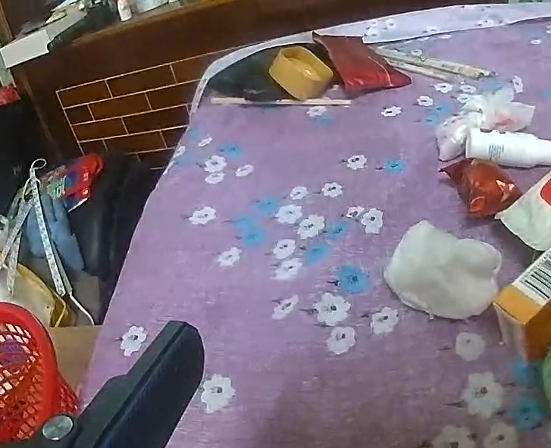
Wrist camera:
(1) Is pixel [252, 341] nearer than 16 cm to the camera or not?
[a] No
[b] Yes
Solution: a
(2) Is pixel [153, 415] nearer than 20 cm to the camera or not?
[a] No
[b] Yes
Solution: b
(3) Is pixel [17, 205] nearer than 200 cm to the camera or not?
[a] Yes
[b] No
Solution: a
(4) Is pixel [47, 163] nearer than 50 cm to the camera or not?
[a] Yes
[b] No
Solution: b
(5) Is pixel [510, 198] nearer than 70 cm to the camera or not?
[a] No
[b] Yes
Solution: b
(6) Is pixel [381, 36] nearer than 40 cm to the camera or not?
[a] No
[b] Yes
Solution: a
